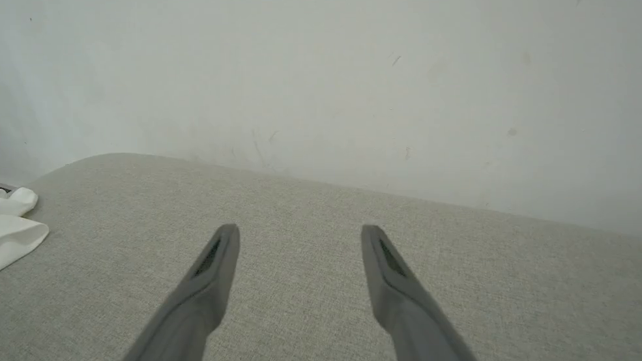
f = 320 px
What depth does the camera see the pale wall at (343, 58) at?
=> Its depth is about 45 centimetres.
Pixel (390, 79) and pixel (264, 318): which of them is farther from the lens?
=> That would be pixel (390, 79).
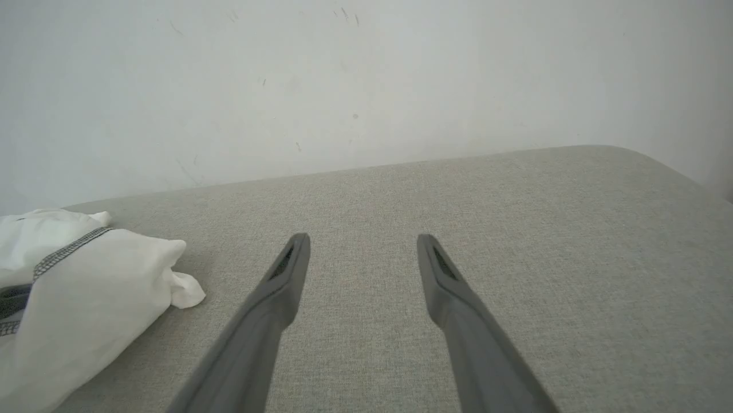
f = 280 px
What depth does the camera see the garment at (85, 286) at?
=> Its depth is about 18 centimetres.
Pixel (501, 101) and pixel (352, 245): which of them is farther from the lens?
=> That would be pixel (501, 101).
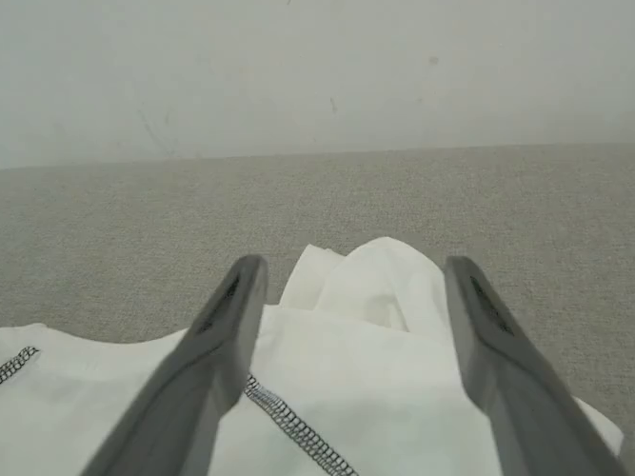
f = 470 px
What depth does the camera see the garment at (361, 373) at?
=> Its depth is about 21 centimetres.
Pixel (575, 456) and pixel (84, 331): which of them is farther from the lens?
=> That would be pixel (84, 331).
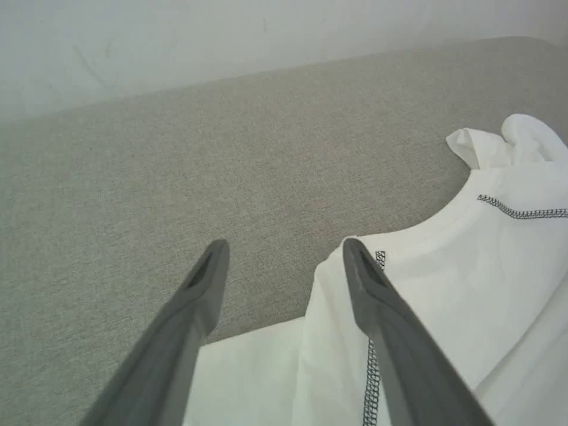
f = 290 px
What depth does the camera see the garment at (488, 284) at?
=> Its depth is about 20 centimetres.
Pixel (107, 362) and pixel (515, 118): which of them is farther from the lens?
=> That would be pixel (515, 118).
